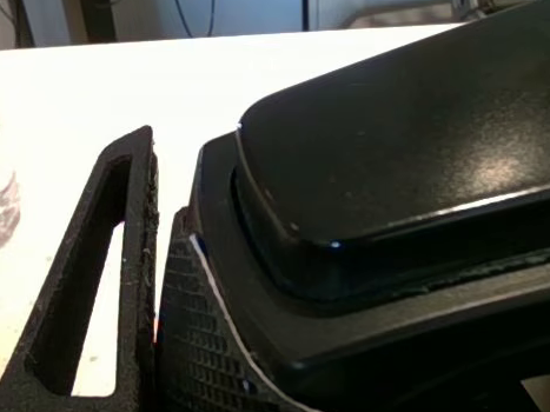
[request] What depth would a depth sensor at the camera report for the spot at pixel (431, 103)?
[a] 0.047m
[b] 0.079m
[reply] b
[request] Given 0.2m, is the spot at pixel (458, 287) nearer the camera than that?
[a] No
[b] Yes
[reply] b
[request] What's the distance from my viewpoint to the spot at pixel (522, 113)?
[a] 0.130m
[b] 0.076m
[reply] b
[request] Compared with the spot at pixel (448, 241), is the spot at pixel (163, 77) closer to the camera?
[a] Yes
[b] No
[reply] b
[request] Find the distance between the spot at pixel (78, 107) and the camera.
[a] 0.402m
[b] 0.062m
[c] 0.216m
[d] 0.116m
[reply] a
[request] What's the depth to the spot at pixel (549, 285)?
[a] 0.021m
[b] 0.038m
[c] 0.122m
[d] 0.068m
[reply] d
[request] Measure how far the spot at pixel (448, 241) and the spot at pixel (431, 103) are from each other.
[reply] 0.017m
